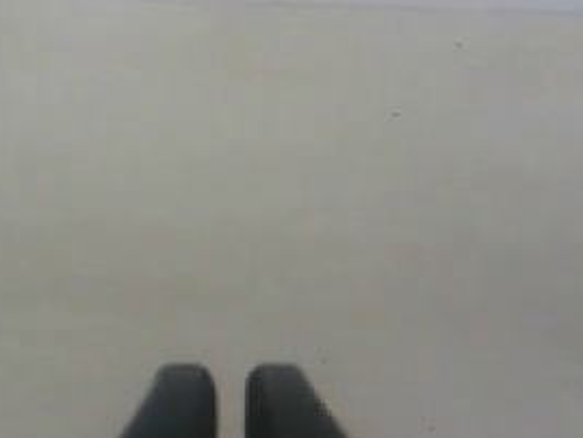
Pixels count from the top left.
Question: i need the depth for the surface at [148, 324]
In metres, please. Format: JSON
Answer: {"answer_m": 0.406}

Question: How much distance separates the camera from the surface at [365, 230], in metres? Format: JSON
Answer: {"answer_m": 0.460}

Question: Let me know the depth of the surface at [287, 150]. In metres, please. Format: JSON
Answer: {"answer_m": 0.510}

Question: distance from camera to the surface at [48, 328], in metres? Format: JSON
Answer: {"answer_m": 0.402}

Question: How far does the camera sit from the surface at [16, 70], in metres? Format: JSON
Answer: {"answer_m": 0.569}

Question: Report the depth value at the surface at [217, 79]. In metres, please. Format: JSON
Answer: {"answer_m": 0.567}

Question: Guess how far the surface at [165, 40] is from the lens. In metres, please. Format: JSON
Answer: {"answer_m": 0.603}

